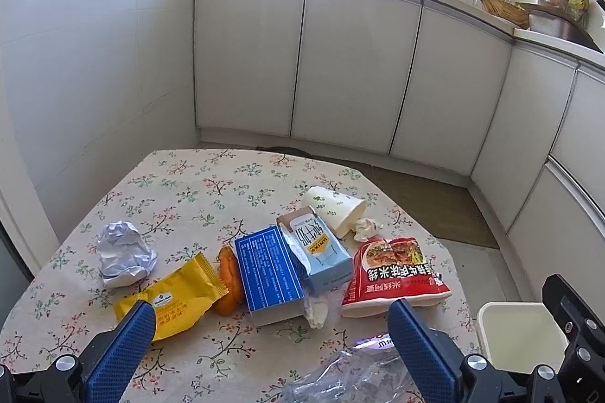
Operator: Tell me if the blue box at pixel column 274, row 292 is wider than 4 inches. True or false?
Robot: False.
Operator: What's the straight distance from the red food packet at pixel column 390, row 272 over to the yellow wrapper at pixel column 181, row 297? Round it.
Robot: The red food packet at pixel column 390, row 272 and the yellow wrapper at pixel column 181, row 297 sit about 9 inches from each other.
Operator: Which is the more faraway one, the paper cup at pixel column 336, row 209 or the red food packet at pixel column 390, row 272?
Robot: Of the paper cup at pixel column 336, row 209 and the red food packet at pixel column 390, row 272, the camera is farther from the paper cup.
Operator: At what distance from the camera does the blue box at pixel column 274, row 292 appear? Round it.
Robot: The distance from the camera to the blue box at pixel column 274, row 292 is 11 inches.
